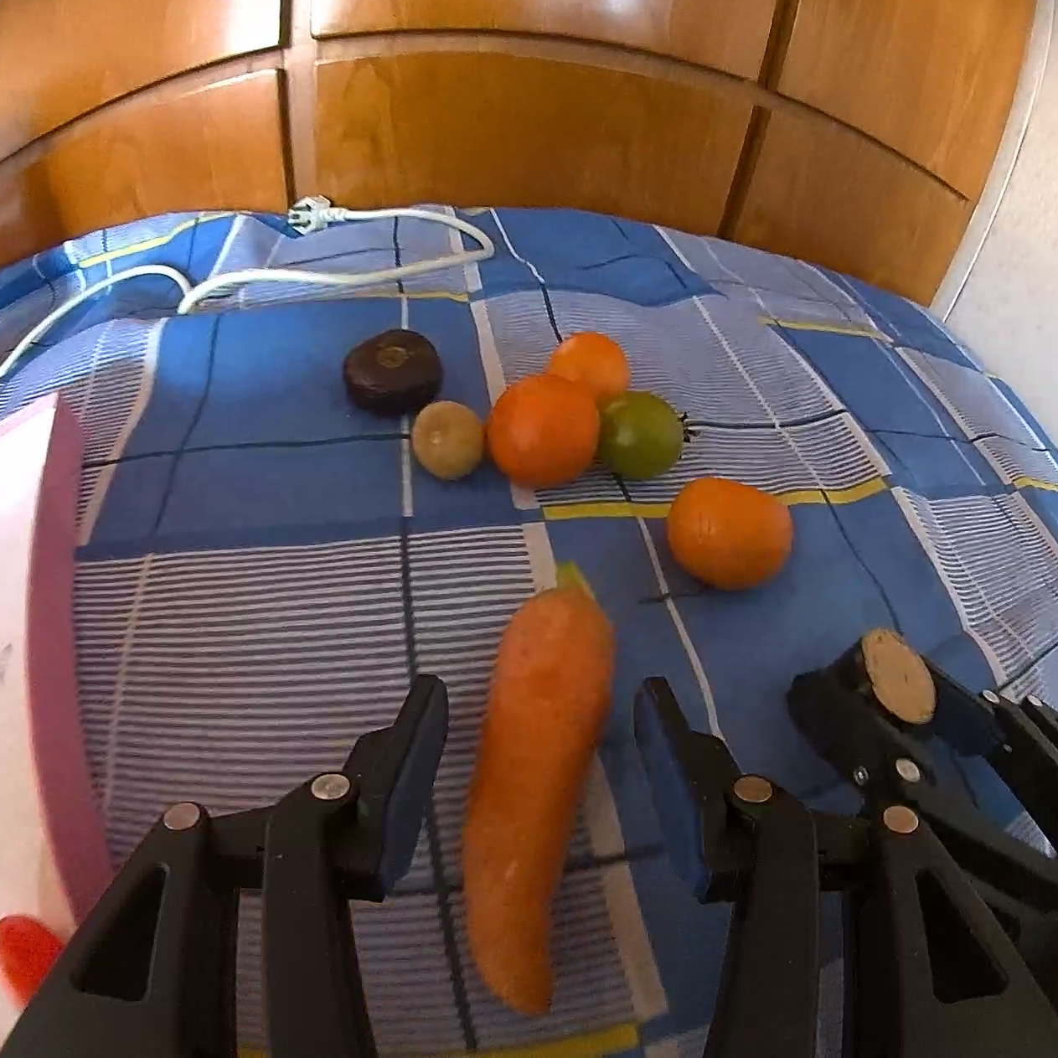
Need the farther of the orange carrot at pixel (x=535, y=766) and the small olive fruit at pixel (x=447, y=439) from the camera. small olive fruit
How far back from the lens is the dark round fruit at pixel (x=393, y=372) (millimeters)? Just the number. 180
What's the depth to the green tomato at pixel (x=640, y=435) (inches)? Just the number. 6.7
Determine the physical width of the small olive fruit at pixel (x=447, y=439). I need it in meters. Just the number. 0.025
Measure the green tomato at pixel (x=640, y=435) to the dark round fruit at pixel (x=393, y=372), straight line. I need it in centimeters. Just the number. 9.4
